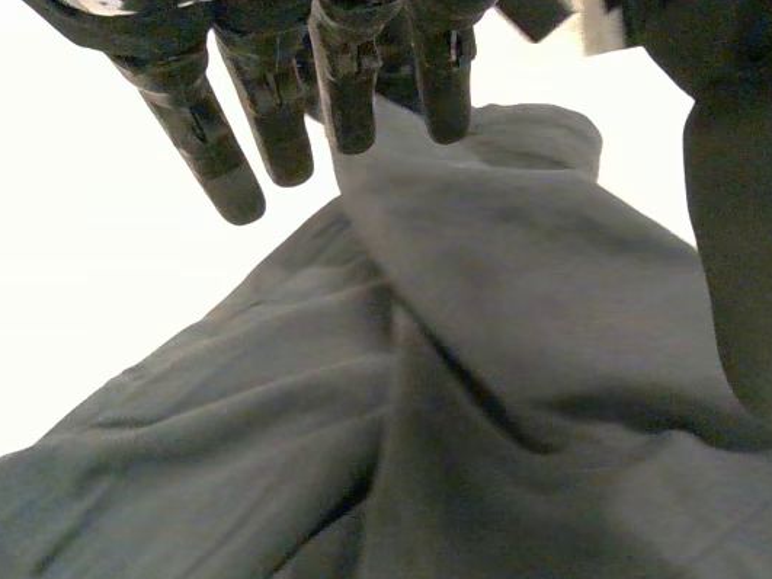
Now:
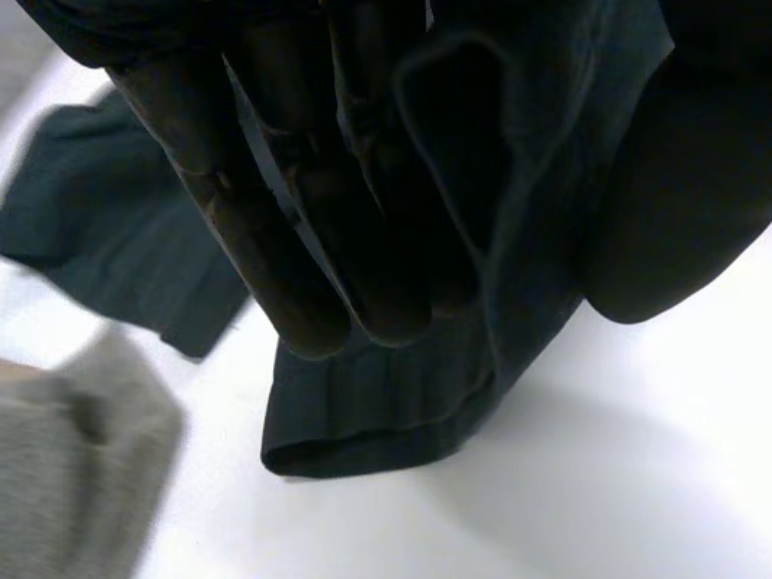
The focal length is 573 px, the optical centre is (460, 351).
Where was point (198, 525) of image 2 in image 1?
out of view
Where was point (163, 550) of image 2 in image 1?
out of view
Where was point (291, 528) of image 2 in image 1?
out of view
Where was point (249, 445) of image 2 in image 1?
out of view
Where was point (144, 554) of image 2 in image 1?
out of view
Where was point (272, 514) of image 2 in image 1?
out of view
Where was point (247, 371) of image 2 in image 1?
out of view
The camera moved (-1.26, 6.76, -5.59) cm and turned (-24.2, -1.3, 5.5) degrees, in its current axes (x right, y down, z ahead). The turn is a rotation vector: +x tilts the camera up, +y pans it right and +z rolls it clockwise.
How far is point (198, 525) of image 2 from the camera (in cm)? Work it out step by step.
Match in image 1: out of view, so can't triangulate
Estimated depth: about 32.5 cm
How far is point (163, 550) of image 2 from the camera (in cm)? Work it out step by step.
Match in image 1: out of view, so can't triangulate
Estimated depth: about 32.6 cm
